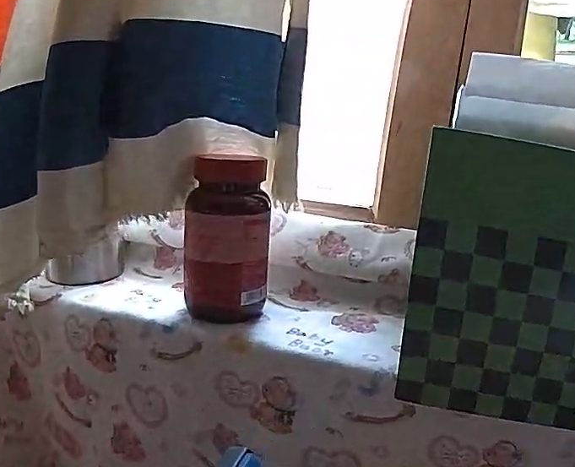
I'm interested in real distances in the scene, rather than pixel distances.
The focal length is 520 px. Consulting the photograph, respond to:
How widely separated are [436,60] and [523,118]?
185mm

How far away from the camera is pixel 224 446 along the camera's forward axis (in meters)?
0.320

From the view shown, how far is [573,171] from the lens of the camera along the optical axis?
0.629 feet

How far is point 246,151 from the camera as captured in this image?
0.331 metres

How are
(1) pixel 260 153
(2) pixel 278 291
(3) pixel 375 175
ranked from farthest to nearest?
(3) pixel 375 175
(2) pixel 278 291
(1) pixel 260 153

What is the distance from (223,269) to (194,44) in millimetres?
135

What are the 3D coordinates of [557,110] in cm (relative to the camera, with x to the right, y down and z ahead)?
(12.6, -6.4, 22.3)

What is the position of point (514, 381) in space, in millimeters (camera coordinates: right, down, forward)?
(104, 68, 217)

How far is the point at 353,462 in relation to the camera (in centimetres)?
28.3

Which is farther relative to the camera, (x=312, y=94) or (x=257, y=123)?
(x=312, y=94)

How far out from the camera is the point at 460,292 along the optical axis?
0.220 m

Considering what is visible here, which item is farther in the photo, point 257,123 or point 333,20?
point 333,20

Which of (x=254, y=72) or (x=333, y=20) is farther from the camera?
(x=333, y=20)

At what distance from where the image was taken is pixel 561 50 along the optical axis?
62.5 centimetres

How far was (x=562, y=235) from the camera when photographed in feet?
0.648

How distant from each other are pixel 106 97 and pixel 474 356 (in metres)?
0.237

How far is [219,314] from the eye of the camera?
0.326m

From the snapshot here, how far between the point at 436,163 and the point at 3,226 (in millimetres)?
237

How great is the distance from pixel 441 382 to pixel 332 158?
0.262 meters

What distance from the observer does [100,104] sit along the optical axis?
268 mm

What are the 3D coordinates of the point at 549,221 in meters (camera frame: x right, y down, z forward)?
(0.109, -0.007, 0.199)

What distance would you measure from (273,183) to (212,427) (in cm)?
16.6

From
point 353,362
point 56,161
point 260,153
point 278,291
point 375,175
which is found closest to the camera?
point 56,161
